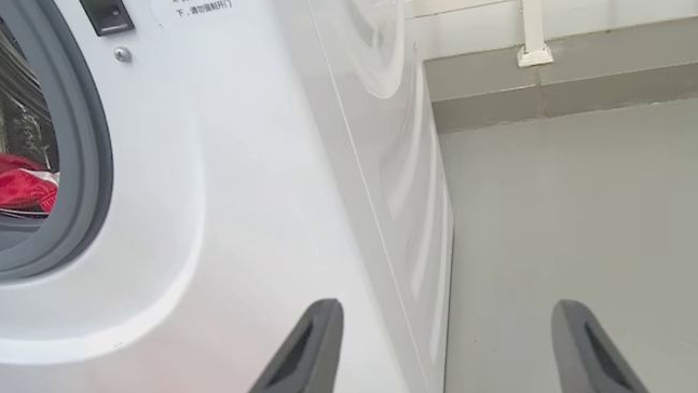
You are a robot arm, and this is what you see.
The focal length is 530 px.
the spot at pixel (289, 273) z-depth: 13.9in.
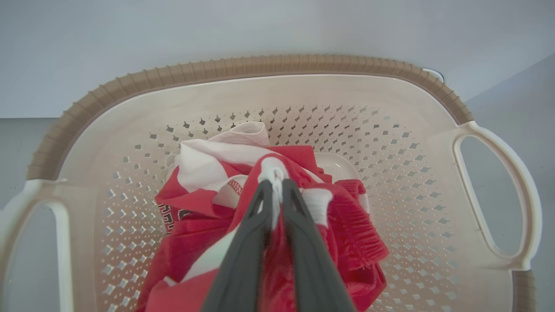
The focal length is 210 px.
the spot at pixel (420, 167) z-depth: 6.7in.
